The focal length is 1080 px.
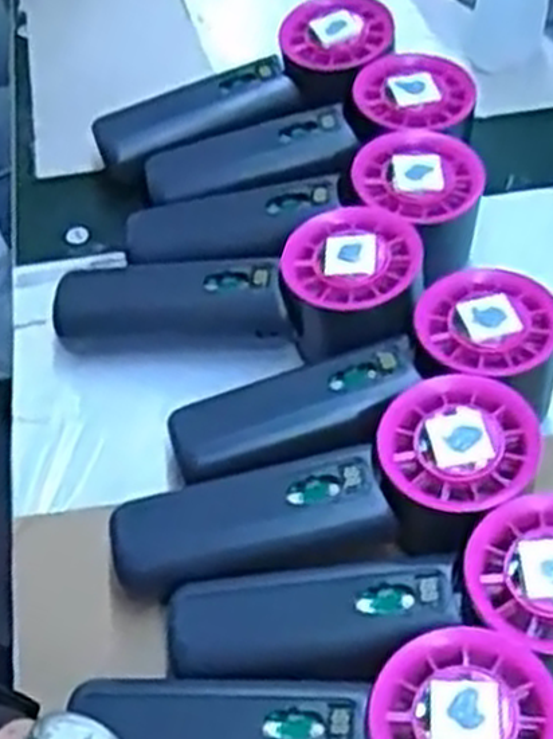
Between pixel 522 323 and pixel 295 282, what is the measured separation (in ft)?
0.302

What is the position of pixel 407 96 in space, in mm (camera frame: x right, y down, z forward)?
(61, -127, 505)

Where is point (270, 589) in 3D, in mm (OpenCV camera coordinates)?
(-2, 76, 371)

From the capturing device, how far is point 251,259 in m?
0.457

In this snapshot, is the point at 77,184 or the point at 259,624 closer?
the point at 259,624

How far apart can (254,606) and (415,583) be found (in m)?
0.056

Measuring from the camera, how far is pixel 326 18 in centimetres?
53.3

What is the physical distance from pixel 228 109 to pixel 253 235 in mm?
87

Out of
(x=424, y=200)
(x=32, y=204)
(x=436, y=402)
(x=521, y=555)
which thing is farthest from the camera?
(x=32, y=204)

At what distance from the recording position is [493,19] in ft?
1.991

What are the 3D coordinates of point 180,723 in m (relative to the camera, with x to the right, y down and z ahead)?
(-0.031, 0.113, 0.342)

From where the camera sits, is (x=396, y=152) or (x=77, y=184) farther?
(x=77, y=184)

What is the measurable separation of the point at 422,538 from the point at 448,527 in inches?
0.46

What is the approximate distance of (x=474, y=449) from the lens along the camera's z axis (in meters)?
0.374

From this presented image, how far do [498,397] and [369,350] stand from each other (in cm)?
6.0

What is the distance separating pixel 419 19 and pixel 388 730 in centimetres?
45.3

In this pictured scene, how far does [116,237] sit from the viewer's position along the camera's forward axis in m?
0.529

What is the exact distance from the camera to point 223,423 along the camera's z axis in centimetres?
42.1

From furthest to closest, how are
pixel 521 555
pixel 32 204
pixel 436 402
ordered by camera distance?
1. pixel 32 204
2. pixel 436 402
3. pixel 521 555

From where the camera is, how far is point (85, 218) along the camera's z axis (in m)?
0.543

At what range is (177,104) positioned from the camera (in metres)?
0.542

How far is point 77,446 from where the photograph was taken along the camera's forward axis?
460 mm
